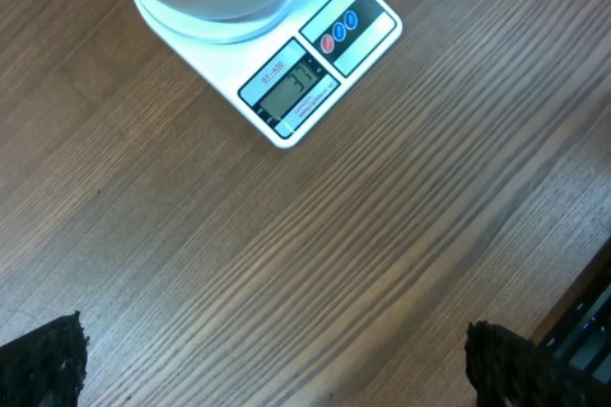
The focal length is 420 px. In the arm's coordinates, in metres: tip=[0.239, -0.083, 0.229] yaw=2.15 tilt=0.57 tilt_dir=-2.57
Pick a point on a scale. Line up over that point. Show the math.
Scale: at (283, 59)
Going straight down, the gripper lands at: (285, 271)
Offset right in the picture ~ -0.003 m
Offset up in the picture ~ 0.167 m
Picture right, in the arm's axes = (cos(yaw), sin(yaw)) = (cos(2.15), sin(2.15)) = (-0.547, 0.837)
Picture up, in the arm's axes = (-sin(yaw), cos(yaw)) = (-0.837, -0.547)
Move = offset right * picture right + offset up * picture up = -0.003 * (-0.547, 0.837) + 0.167 * (-0.837, -0.547) = (-0.138, -0.094) m
Goal = tip + move = (0.239, -0.083) + (-0.138, -0.094) = (0.101, -0.177) m
Distance to move = sqrt((-0.138)**2 + (-0.094)**2) = 0.167 m
Lined up before moving (within 0.02 m)? 0.167 >= 0.02, so no
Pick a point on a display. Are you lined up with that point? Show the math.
Display: at (301, 79)
Going straight down, the gripper lands at: (285, 271)
Offset right in the picture ~ 0.011 m
Offset up in the picture ~ 0.152 m
Picture right, in the arm's axes = (cos(yaw), sin(yaw)) = (cos(2.15), sin(2.15)) = (-0.547, 0.837)
Picture up, in the arm's axes = (-sin(yaw), cos(yaw)) = (-0.837, -0.547)
Move = offset right * picture right + offset up * picture up = 0.011 * (-0.547, 0.837) + 0.152 * (-0.837, -0.547) = (-0.133, -0.074) m
Goal = tip + move = (0.239, -0.083) + (-0.133, -0.074) = (0.106, -0.157) m
Distance to move = sqrt((-0.133)**2 + (-0.074)**2) = 0.152 m
Lined up (within 0.02 m)? 0.152 >= 0.02, so no
